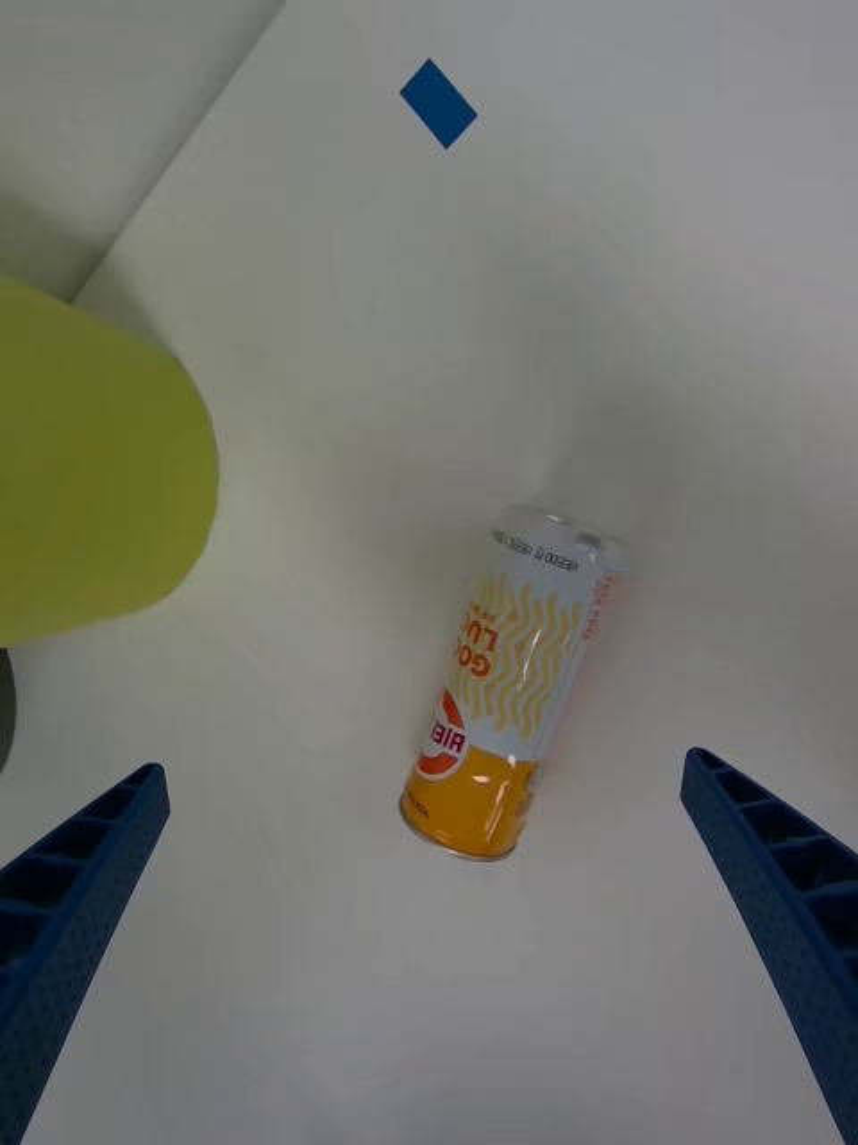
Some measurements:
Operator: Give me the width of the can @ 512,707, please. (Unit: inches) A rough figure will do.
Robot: around 2 inches
